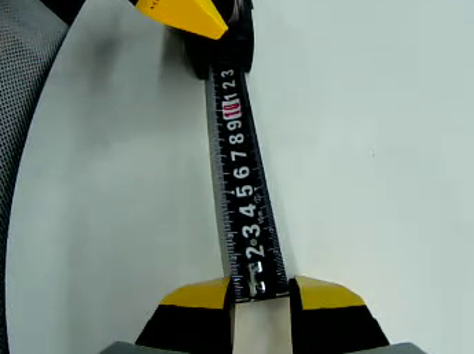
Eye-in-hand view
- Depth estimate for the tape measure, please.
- around 12.6 centimeters
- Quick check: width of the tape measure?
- around 2.4 centimeters
